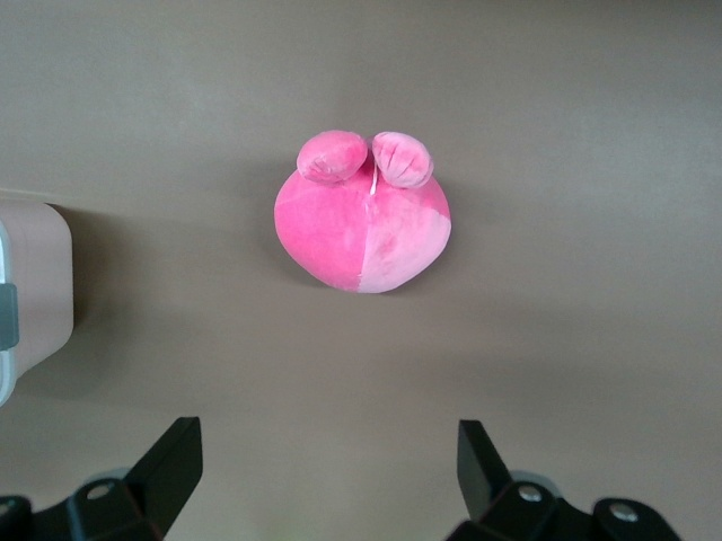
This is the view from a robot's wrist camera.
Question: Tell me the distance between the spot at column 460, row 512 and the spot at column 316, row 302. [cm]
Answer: 36.7

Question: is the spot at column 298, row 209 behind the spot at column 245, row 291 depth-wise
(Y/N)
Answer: N.

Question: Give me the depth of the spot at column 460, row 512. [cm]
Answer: 61.7

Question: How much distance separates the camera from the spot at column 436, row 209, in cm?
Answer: 43.2

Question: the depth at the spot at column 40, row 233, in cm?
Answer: 47.1

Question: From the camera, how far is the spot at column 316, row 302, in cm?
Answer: 55.9

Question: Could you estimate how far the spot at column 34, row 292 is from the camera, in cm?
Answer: 46.0

